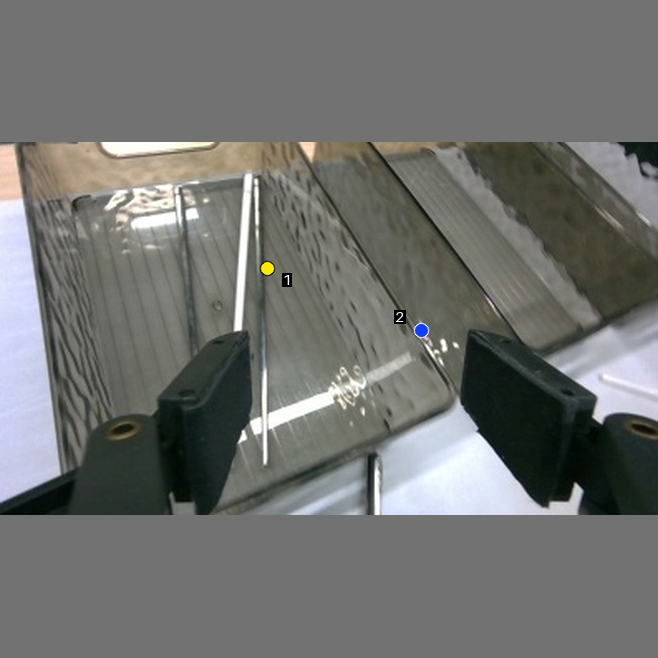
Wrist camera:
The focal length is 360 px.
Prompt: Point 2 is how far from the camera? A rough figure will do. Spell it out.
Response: Ten inches.

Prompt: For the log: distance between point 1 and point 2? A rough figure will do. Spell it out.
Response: Five inches.

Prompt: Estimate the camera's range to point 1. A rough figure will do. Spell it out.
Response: Eleven inches.

